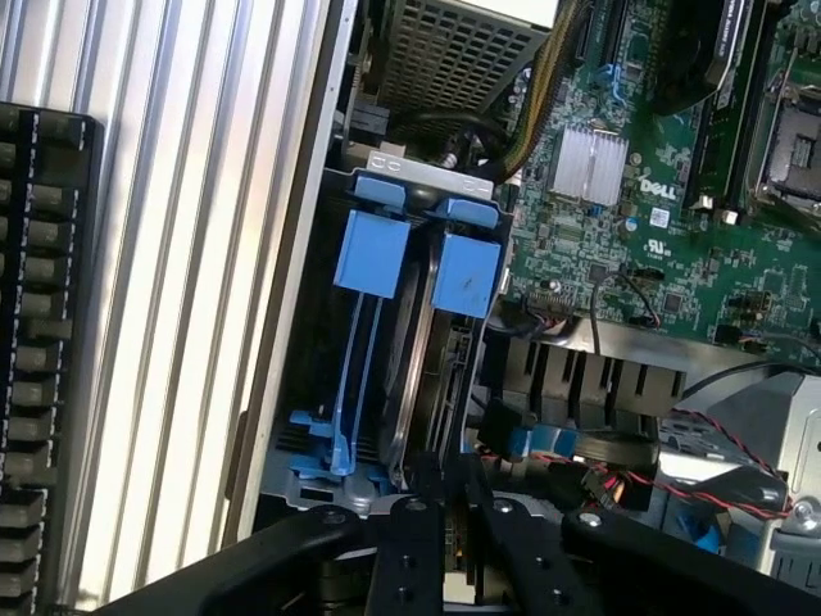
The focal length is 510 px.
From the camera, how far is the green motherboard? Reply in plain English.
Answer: Looking through the camera, the green motherboard is about 34.2 cm away.
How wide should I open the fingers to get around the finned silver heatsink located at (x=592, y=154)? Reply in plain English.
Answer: The width of the finned silver heatsink located at (x=592, y=154) is 4.3 cm.
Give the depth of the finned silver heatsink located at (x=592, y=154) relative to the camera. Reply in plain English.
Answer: From where the picture was taken, the finned silver heatsink located at (x=592, y=154) is about 31.6 cm away.
